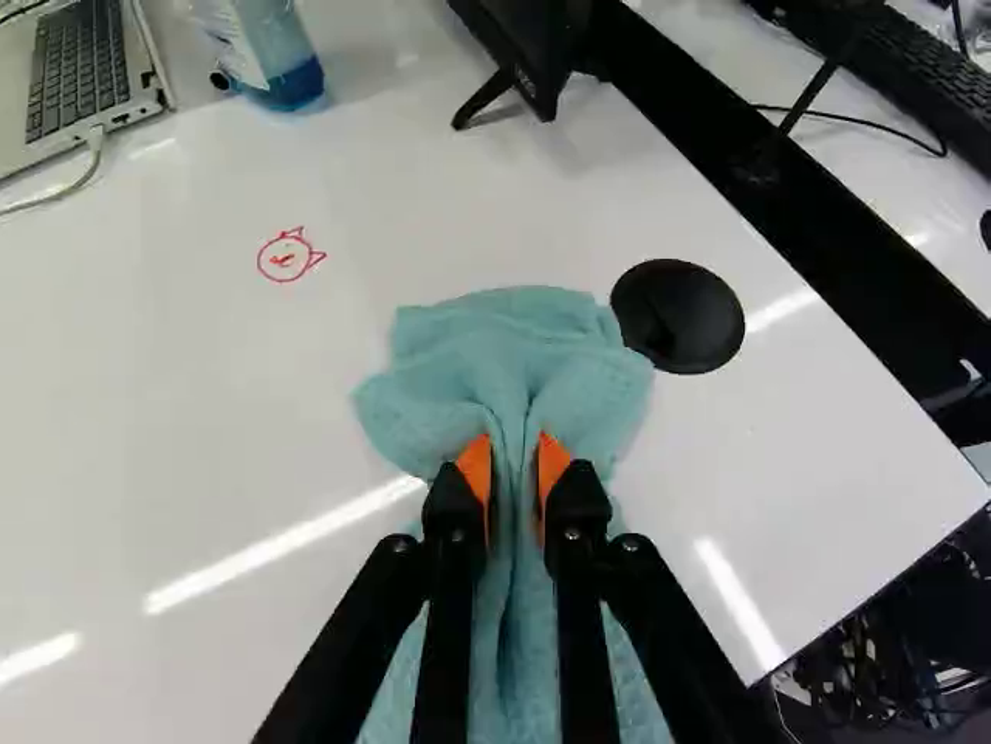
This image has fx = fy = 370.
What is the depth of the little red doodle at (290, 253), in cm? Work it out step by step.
Physical size ≈ 4.0 cm
Endpoints: (264, 275), (308, 240)
Apparent size = √((308 - 264)² + (275 - 240)²) = 56 px
Depth = focal length · physical size / apparent size = 370 · 4.0 / 56 = 26.4 cm
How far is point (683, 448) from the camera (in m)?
0.218
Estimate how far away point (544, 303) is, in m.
0.256
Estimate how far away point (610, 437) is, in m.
0.212
